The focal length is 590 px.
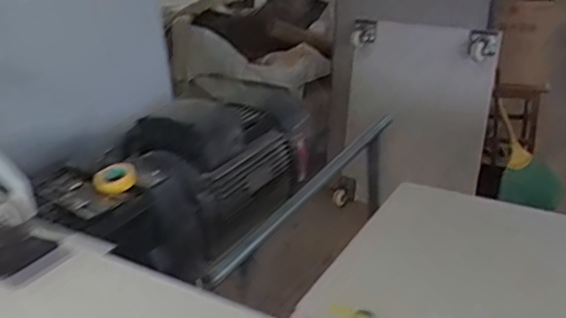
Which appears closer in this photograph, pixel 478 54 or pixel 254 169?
pixel 254 169

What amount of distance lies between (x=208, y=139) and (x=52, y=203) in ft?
1.045

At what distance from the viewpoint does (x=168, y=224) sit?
3.050 feet

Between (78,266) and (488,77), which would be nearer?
(78,266)

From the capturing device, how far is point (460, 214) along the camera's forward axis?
1.087m

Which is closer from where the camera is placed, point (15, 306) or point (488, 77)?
point (15, 306)

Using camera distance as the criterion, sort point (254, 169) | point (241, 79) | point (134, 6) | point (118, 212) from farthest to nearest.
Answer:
point (241, 79), point (134, 6), point (254, 169), point (118, 212)

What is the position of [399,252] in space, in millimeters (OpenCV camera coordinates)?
(227, 182, 1143)

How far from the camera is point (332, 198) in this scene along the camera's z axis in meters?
2.633

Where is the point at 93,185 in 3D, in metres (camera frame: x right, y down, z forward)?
(-0.296, 0.041, 0.924)

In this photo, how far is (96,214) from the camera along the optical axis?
2.801 feet

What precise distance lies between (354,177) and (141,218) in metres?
1.811

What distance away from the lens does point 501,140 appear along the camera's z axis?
245.8cm

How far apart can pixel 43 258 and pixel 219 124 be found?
0.491 metres

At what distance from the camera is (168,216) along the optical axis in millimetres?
927

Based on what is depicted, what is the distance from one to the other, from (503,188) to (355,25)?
3.060 feet

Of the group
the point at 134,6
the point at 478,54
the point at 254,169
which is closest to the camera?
the point at 254,169

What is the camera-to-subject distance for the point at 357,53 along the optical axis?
7.957 ft

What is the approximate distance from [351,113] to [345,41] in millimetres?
308

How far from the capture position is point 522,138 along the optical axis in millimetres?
2441

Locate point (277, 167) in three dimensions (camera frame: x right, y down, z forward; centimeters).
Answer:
(-1.0, 1.8, 118.6)

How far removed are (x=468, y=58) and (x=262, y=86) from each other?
109.3 centimetres

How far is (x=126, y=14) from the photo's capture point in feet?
4.293
